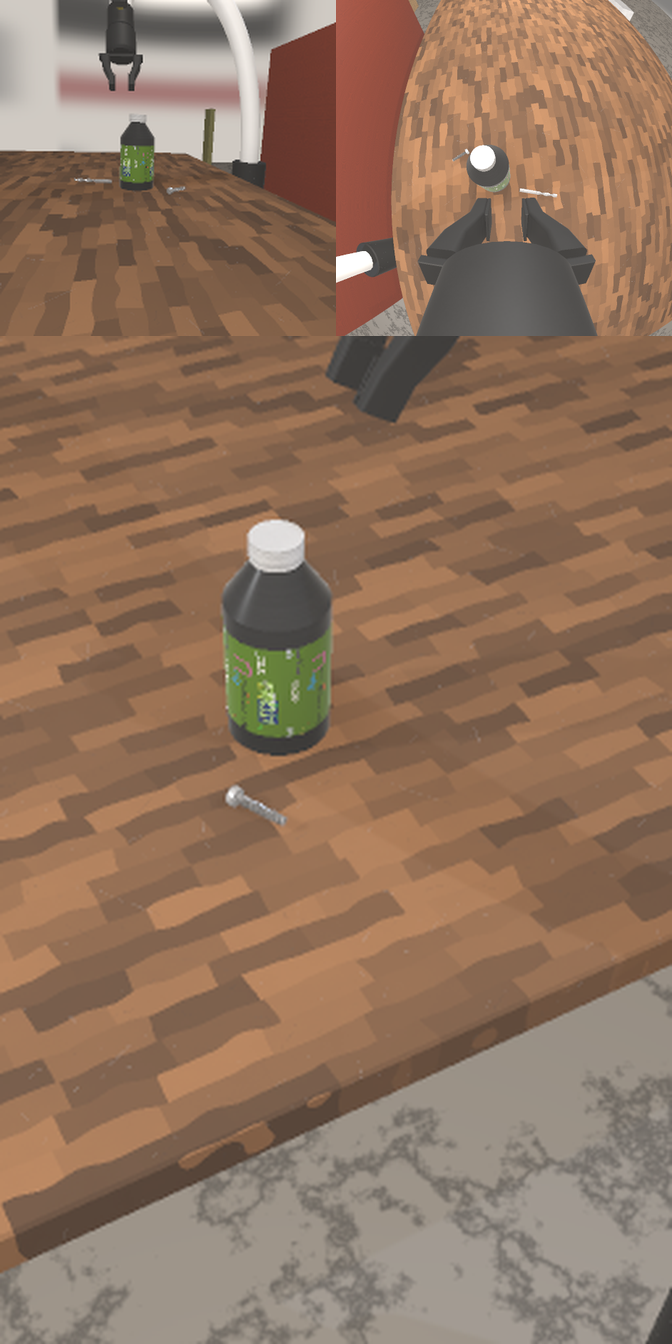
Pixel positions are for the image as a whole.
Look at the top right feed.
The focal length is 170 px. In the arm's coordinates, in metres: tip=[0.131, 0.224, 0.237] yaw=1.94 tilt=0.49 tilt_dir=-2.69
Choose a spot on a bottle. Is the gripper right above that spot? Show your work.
Bottle: pixel (485, 163)
Going straight down, the gripper lands at: (510, 208)
Offset right in the image ≈ -0.027 m
Offset up in the image ≈ 0.053 m
Image right, in the arm's axes = (cos(yaw), sin(yaw)) = (cos(1.94), sin(1.94)) = (-0.361, 0.933)
Image up, in the arm's axes = (-sin(yaw), cos(yaw)) = (-0.933, -0.361)
Move = offset right × image right + offset up × image up = -0.027 × (-0.361, 0.933) + 0.053 × (-0.933, -0.361) = (-0.040, -0.044) m
Target = tip + move = (0.131, 0.224) + (-0.040, -0.044) = (0.091, 0.180) m
Distance to move = √((-0.040)² + (-0.044)²) = 0.059 m
Lined up (within 0.02 m)? 0.059 ≥ 0.02, so no
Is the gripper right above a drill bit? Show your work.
Drill bit: pixel (537, 193)
Going straight down, the gripper lands at: (510, 208)
Offset right in the image ≈ 0.051 m
Offset up in the image ≈ 0.027 m
Image right, in the arm's axes = (cos(yaw), sin(yaw)) = (cos(1.94), sin(1.94)) = (-0.361, 0.933)
Image up, in the arm's axes = (-sin(yaw), cos(yaw)) = (-0.933, -0.361)
Move = offset right × image right + offset up × image up = 0.051 × (-0.361, 0.933) + 0.027 × (-0.933, -0.361) = (-0.044, 0.038) m
Target = tip + move = (0.131, 0.224) + (-0.044, 0.038) = (0.087, 0.262) m
Distance to move = √((-0.044)² + 0.038²) = 0.058 m
Lined up (within 0.02 m)? 0.058 ≥ 0.02, so no
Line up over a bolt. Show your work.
Bolt: pixel (461, 155)
Going straight down, the gripper lands at: (510, 208)
Offset right in the image ≈ -0.097 m
Offset up in the image ≈ 0.103 m
Image right, in the arm's axes = (cos(yaw), sin(yaw)) = (cos(1.94), sin(1.94)) = (-0.361, 0.933)
Image up, in the arm's axes = (-sin(yaw), cos(yaw)) = (-0.933, -0.361)
Move = offset right × image right + offset up × image up = -0.097 × (-0.361, 0.933) + 0.103 × (-0.933, -0.361) = (-0.061, -0.128) m
Target = tip + move = (0.131, 0.224) + (-0.061, -0.128) = (0.070, 0.096) m
Distance to move = √((-0.061)² + (-0.128)²) = 0.142 m
Lined up to begin with (within 0.02 m)? 0.142 ≥ 0.02, so no
